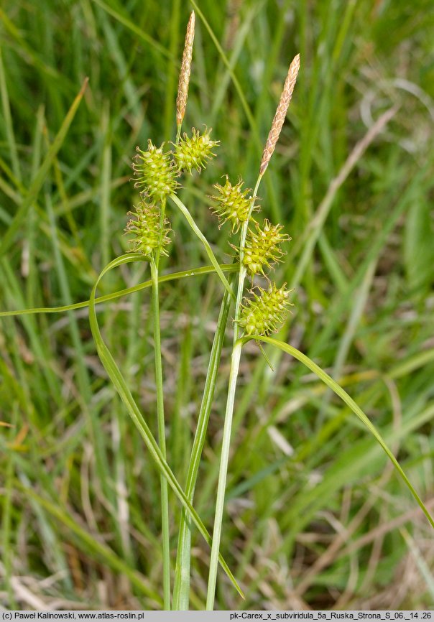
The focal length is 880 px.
Estimate the camera's range to the grass stalk at x=195, y=463. Use cm.
About 16.8 cm.
Work out how far the spot at x=157, y=172 is from the narrow green leaf at x=135, y=408. Use cm.
About 4.5 cm apart.
How much distance separates the camera from the narrow green leaf at x=135, y=408 in cm?
Somewhere near 16.9 cm.
How far is the spot at x=264, y=311 from where the picture was taken in cm?
The spot at x=264, y=311 sits about 16.5 cm away.
Camera-to-spiky seed head at x=279, y=114 range in cm?
Approximately 15.6 cm.
Is the green stem at x=228, y=415 more distant from the camera than 12 cm?
Yes.
What's the depth of the flower spike cluster at x=155, y=172 in this frame in cm?
It's 16.2 cm away.
